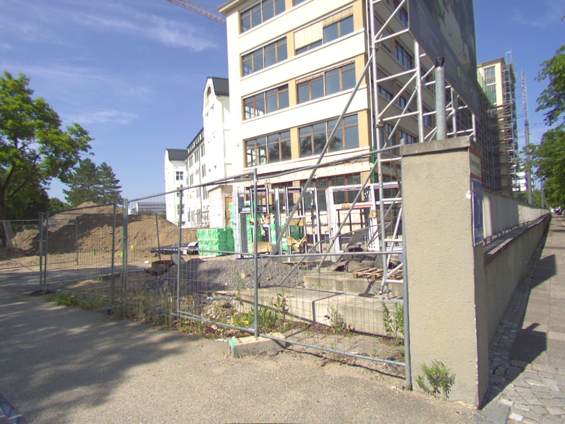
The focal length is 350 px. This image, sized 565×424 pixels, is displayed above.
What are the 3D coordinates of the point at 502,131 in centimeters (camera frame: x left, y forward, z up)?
(-3939, 6521, 1398)

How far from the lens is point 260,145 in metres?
32.6

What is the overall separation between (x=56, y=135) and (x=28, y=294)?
19.1 metres

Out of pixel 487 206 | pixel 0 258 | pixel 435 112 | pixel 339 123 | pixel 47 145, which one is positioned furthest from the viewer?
pixel 47 145

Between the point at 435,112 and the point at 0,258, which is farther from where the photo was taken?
the point at 0,258

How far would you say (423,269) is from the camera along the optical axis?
6901mm

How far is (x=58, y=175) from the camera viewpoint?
2408cm

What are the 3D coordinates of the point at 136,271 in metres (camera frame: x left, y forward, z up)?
(5.38, 12.77, -2.15)

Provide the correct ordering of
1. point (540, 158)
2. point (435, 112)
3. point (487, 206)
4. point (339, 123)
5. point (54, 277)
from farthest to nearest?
1. point (540, 158)
2. point (54, 277)
3. point (339, 123)
4. point (435, 112)
5. point (487, 206)

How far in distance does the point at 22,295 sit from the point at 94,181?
78280 millimetres

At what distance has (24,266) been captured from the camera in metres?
15.5

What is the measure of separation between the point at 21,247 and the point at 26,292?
21.2m

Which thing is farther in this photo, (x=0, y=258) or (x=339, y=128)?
(x=0, y=258)

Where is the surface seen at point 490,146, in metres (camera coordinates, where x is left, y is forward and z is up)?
(-38.12, 66.62, 11.72)

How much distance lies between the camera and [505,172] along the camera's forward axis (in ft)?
214

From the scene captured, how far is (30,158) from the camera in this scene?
87.4 feet

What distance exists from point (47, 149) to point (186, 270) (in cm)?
1756

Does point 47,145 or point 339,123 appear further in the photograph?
point 47,145

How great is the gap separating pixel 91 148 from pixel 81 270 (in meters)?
13.7

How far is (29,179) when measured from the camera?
22.6m

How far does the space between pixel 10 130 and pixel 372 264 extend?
23973mm

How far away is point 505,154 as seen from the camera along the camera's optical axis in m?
67.4

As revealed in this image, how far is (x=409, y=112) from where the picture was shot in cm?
429
